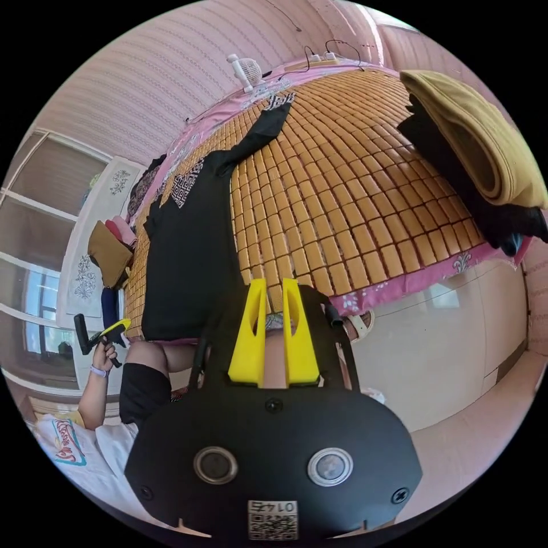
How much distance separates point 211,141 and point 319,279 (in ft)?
2.399

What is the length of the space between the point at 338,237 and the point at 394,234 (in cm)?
7.7

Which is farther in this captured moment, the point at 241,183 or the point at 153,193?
the point at 153,193

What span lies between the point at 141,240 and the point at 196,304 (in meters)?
0.658

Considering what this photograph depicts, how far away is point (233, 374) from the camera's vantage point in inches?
2.29

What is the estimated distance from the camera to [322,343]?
7.0 cm

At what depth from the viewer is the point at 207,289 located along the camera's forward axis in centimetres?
29.9

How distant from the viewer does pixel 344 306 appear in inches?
8.23

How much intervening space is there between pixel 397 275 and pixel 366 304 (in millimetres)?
61

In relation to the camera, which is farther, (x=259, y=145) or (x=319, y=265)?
(x=259, y=145)

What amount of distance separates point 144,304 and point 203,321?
0.352m

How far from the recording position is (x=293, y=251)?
233 mm

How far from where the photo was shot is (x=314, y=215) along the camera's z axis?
22.5 centimetres

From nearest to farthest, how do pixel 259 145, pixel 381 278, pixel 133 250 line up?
pixel 381 278 < pixel 259 145 < pixel 133 250

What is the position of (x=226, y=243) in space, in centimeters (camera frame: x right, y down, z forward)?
(-9.2, -7.1, 29.4)

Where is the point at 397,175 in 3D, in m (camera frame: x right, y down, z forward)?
(0.185, -0.157, 0.166)

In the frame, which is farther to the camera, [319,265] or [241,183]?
[241,183]

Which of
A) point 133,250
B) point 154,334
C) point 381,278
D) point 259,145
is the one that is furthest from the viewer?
point 133,250

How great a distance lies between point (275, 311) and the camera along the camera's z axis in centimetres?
23.2

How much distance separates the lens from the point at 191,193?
423 mm

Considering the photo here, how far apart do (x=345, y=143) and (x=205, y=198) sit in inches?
13.79

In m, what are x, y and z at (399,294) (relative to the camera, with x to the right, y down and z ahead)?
(0.175, 0.019, 0.184)

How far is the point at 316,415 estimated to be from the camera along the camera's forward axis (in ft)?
0.131
